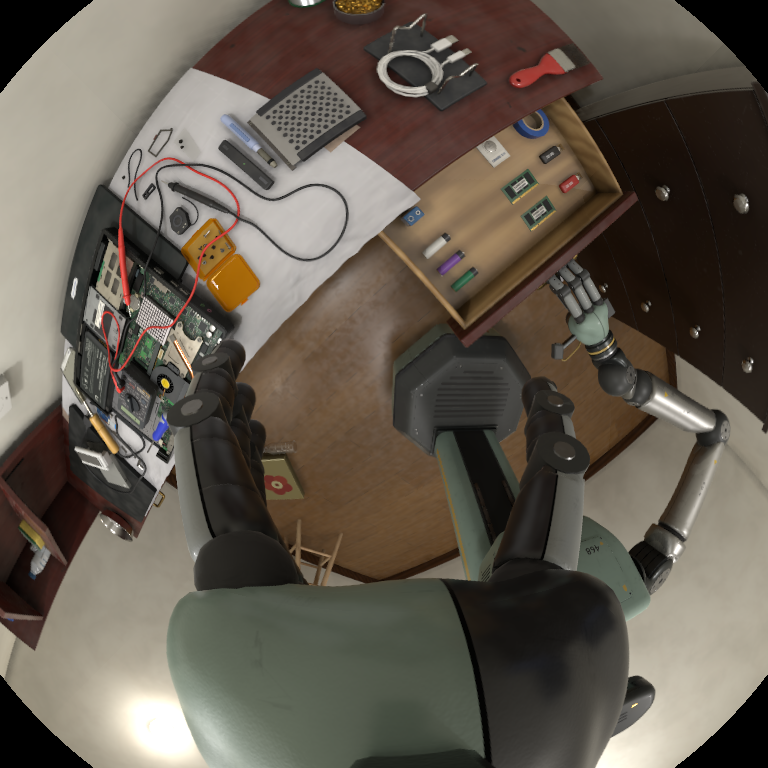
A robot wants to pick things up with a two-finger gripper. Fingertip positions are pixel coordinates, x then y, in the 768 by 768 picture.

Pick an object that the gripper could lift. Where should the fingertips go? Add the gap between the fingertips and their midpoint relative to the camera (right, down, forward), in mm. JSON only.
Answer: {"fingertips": [[533, 51], [562, 83]], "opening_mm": 59, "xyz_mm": [214, -413, 165]}

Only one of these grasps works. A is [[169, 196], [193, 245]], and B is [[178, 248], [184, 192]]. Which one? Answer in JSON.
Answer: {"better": "A", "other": "blocked"}

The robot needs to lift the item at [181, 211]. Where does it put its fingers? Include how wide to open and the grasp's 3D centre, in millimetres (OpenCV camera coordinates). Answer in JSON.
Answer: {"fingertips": [[172, 197], [190, 244]], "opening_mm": 75, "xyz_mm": [-257, -206, 263]}

